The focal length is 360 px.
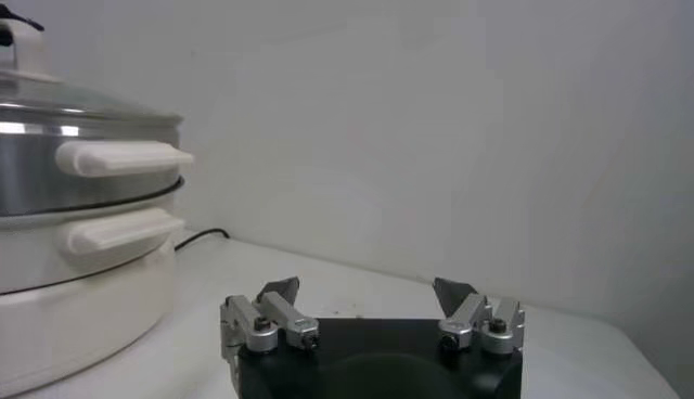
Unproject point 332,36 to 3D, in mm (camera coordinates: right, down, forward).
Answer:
(-29, -262, 561)

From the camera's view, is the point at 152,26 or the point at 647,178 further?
the point at 152,26

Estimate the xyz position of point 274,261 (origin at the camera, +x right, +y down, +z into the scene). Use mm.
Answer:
(-126, 96, 594)

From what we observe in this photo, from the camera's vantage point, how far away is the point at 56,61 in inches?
29.18

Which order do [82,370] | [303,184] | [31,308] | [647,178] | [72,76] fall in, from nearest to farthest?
[31,308] → [82,370] → [647,178] → [303,184] → [72,76]

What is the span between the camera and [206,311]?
413 millimetres

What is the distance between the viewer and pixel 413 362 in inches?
5.07

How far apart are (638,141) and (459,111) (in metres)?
0.232

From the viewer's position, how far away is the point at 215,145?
2.170ft

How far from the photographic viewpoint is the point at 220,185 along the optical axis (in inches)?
26.46

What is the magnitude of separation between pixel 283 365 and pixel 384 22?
0.527m

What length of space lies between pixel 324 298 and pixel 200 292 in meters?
0.161

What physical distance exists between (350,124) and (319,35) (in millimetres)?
148

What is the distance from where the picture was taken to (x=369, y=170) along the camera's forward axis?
0.583 m

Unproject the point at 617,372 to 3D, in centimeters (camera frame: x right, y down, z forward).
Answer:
(29.8, 18.8, 39.8)

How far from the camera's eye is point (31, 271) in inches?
9.99

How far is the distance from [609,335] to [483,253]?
0.192 metres

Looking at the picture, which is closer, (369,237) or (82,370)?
(82,370)

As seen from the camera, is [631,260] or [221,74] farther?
[221,74]

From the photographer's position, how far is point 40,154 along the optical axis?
0.786 ft

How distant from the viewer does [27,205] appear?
241 millimetres

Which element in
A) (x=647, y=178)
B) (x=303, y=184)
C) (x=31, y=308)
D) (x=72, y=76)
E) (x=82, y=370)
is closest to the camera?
(x=31, y=308)

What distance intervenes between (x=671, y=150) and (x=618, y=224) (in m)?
0.112
